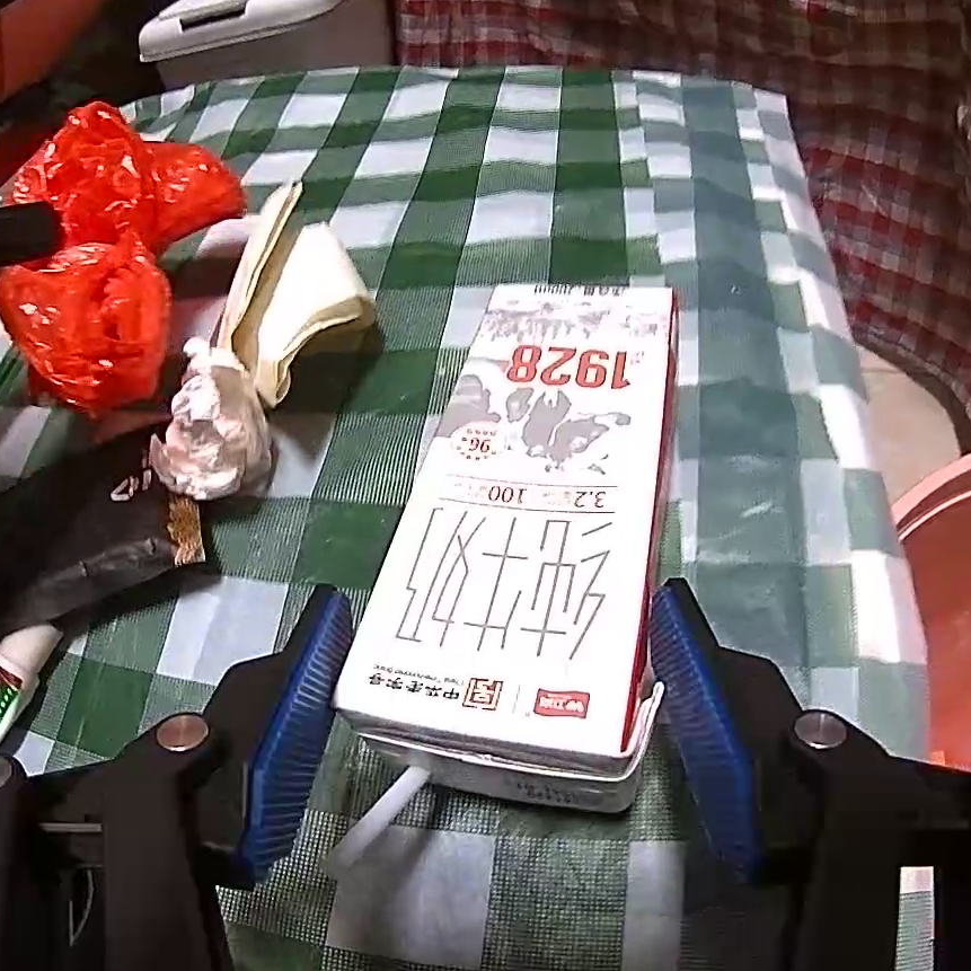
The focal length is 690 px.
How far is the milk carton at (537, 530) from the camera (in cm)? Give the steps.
True span: about 4.6 cm
Edge pixels: (408, 495), (657, 564)
Span in the image = sqrt((657 - 408)^2 + (564 - 495)^2) = 258 px
Depth = focal length * true span / span in the image = 690 * 4.6 / 258 = 12.3 cm
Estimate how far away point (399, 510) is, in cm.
18.6
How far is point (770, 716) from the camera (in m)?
0.079
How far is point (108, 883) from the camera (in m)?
0.048
